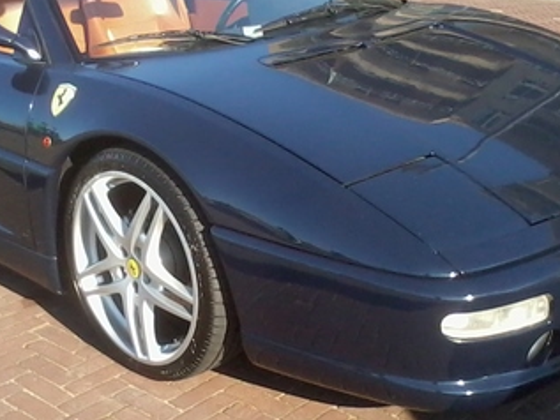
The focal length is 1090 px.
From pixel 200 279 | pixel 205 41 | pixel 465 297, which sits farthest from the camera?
pixel 205 41

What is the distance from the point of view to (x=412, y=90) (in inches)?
128

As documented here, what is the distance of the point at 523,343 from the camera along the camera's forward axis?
2689 millimetres

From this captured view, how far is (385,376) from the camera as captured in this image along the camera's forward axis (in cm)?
275

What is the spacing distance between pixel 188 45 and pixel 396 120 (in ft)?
2.96

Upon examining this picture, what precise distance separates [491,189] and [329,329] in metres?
0.55

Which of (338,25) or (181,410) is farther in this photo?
(338,25)

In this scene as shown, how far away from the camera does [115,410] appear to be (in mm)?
3256

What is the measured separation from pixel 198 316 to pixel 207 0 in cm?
139

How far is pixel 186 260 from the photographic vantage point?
3145 millimetres

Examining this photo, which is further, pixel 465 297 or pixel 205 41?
pixel 205 41

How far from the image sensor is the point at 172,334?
341cm

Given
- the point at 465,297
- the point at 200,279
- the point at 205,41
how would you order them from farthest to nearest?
the point at 205,41
the point at 200,279
the point at 465,297

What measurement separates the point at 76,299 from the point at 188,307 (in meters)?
0.54

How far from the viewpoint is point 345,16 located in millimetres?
3951

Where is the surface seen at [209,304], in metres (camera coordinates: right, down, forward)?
(-0.20, 0.26, 3.07)

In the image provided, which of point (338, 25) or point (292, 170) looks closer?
point (292, 170)

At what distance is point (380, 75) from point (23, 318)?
5.13 ft

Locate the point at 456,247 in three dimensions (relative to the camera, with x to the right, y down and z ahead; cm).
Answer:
(43, 9, 264)

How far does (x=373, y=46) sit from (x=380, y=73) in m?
0.25

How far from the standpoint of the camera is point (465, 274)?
8.52 ft

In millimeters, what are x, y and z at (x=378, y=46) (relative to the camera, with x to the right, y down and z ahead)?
(328, -541, 3576)

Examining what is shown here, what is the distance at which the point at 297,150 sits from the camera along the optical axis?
2.91 m
